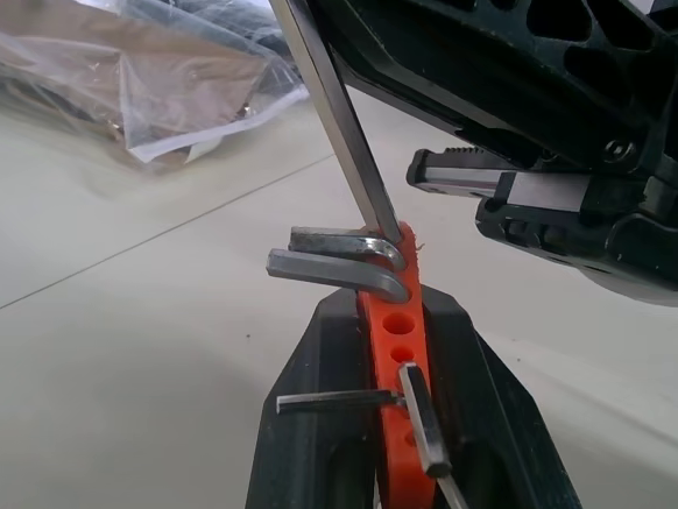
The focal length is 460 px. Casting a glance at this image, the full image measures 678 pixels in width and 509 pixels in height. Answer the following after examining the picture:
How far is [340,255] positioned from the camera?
2.83 inches

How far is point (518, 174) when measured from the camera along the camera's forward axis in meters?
0.10

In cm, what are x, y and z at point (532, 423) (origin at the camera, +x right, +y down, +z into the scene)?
(2.6, 2.3, 6.2)

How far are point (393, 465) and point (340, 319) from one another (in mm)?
25

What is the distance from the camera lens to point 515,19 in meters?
0.06

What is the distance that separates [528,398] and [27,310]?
0.585 ft

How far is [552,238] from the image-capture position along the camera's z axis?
0.09m

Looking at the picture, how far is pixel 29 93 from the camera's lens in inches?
11.42

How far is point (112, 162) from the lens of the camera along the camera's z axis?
0.28m

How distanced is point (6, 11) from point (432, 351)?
401mm

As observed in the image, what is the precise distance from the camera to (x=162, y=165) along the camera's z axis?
0.951 feet

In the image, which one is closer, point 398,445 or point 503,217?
point 398,445

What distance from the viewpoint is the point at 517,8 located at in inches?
2.51

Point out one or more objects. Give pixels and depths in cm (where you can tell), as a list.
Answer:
- hex key holder [402, 365]: 6.5 cm
- loose hex key [326, 110]

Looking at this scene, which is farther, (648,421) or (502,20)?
(648,421)

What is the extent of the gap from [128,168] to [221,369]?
17.1cm

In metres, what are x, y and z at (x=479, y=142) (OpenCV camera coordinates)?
(0.028, -0.022, 0.091)

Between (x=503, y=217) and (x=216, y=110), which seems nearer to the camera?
(x=503, y=217)
